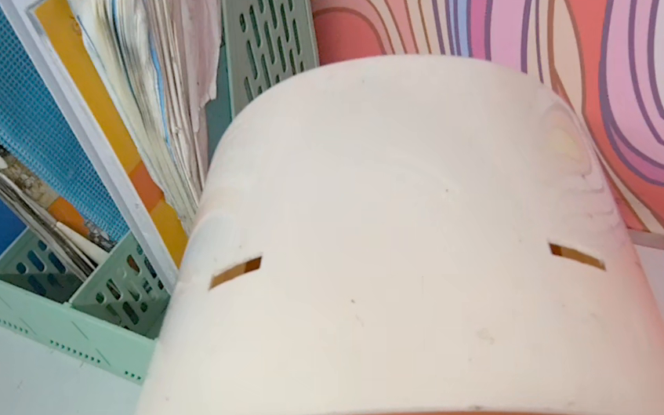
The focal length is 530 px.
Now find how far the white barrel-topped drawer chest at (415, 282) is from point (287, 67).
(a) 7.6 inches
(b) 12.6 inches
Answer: (b)
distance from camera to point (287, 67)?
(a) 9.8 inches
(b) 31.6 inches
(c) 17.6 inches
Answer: (c)
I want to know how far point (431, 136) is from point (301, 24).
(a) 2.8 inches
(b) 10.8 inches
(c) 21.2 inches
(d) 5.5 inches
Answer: (b)
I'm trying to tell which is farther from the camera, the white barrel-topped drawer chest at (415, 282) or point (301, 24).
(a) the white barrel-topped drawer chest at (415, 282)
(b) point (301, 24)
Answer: (b)
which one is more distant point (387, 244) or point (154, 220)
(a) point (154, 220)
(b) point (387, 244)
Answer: (a)
